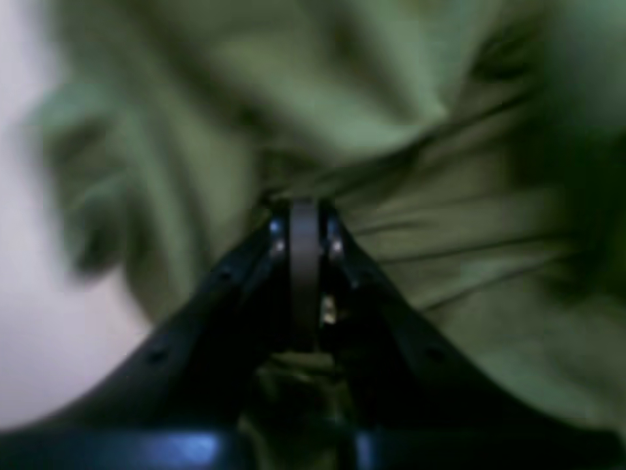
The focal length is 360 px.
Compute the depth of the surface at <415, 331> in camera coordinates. 6.9 cm
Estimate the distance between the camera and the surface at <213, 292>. 7.9 cm
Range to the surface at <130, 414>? 5.0 cm
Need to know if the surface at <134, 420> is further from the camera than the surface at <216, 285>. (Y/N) N
